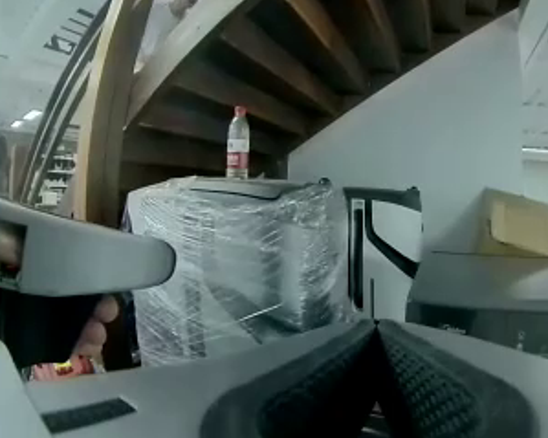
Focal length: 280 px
Input: Where along the depth axis is point column 411, row 171, counting from the camera (meters)?
Output: 1.70 metres
Input: how far point column 345, row 169 from point column 292, row 156
(in meters)
Output: 0.45 metres
Input: Distance of point column 129, row 121 relative to point column 149, row 4 (meters)?
Output: 0.55 metres
Input: Tell me how far into the scene point column 129, row 121 sits, measured from the camera. (in meters)
Output: 1.22 metres
Input: Report the depth value at point column 149, row 4. (in meters)
Output: 1.11 metres
Input: Who's closer to the camera, point column 268, row 110 or point column 292, row 156?
Output: point column 268, row 110
